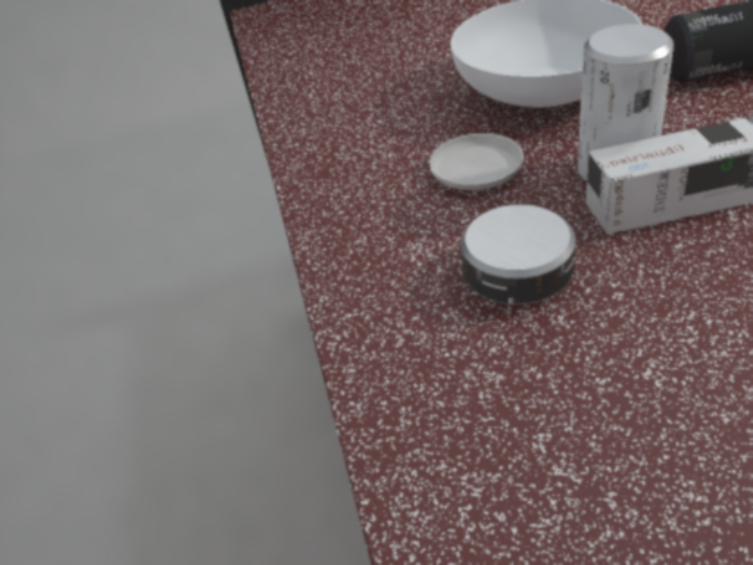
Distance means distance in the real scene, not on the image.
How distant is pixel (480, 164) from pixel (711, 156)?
About 20.3 cm

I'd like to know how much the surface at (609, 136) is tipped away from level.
About 90°

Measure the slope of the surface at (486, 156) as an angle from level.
About 0°

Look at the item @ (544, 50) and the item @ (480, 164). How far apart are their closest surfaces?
About 4.0 cm

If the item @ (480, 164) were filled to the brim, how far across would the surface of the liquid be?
About 8.3 cm

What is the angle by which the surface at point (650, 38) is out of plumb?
About 90°

